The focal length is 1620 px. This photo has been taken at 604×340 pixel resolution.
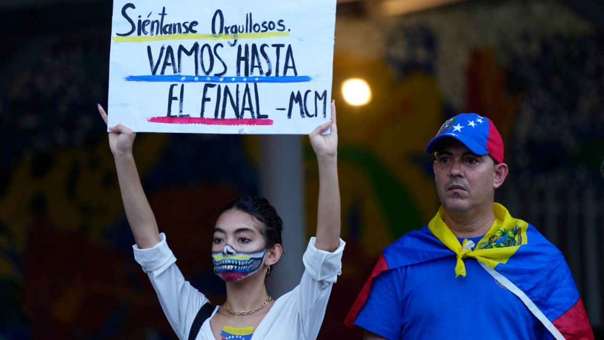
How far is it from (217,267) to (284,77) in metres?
0.71

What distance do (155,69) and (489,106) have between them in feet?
36.1

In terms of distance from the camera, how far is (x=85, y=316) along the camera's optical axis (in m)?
15.4

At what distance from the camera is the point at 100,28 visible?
14.9 meters

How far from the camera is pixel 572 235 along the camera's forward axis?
16.2 m

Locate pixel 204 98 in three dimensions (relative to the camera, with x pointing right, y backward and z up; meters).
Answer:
(-0.34, -5.73, 0.25)

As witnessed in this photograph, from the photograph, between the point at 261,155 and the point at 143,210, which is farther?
the point at 261,155

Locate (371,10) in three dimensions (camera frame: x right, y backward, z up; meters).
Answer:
(0.67, -15.77, 1.55)

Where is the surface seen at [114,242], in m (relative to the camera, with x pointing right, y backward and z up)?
(-1.81, -15.66, -0.70)

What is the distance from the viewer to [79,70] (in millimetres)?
15836

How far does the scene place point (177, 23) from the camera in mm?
5859

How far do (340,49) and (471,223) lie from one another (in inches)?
402

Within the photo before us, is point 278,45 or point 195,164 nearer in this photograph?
point 278,45

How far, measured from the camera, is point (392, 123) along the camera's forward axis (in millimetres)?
16234

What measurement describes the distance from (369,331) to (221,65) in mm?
1085

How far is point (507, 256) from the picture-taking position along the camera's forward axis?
5.72m

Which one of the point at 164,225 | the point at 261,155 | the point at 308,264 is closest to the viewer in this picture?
the point at 308,264

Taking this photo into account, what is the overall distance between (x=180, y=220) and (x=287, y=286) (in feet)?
17.7

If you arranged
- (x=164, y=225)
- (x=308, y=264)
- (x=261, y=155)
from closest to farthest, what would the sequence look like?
(x=308, y=264), (x=261, y=155), (x=164, y=225)

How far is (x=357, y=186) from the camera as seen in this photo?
1585 cm

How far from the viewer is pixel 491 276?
18.5ft

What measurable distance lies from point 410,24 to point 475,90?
0.95m
